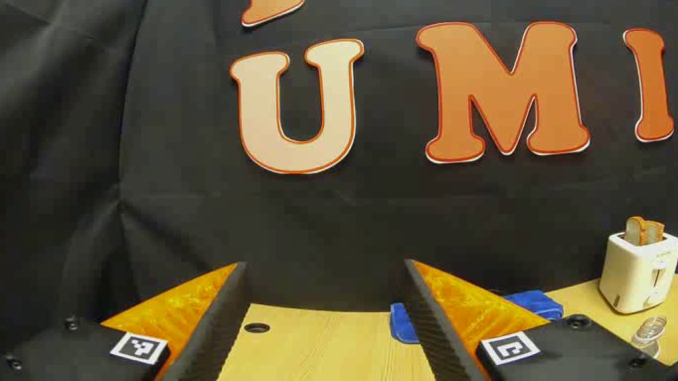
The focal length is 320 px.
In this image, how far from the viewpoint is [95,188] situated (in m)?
0.595

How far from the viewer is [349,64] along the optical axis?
62.5 cm

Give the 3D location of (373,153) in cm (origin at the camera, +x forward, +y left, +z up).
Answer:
(64.7, -7.1, 8.4)

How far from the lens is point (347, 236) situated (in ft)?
2.282

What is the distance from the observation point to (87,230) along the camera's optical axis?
568mm

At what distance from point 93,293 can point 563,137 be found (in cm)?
110.4

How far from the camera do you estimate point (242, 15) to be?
0.667 meters

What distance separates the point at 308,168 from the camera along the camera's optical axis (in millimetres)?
684

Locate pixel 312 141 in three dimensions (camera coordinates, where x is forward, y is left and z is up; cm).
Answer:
(67.6, 5.7, 11.8)

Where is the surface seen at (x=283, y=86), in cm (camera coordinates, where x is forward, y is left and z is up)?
(67.3, 12.5, 26.5)

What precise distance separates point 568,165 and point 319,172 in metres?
0.529

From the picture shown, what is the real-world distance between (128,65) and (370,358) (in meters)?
0.965

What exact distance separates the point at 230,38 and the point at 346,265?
27.10 inches

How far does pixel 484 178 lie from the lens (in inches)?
23.24

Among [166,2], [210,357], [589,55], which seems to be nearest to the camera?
[210,357]

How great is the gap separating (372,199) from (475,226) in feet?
0.746

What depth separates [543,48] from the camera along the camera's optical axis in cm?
49.6

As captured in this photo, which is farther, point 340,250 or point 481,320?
point 340,250

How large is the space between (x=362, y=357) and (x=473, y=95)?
610mm

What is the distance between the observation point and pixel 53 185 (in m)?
0.469

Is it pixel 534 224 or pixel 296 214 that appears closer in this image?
pixel 534 224

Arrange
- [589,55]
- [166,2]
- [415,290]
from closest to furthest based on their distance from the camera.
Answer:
[415,290], [589,55], [166,2]

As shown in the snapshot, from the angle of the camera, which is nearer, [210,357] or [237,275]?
[210,357]
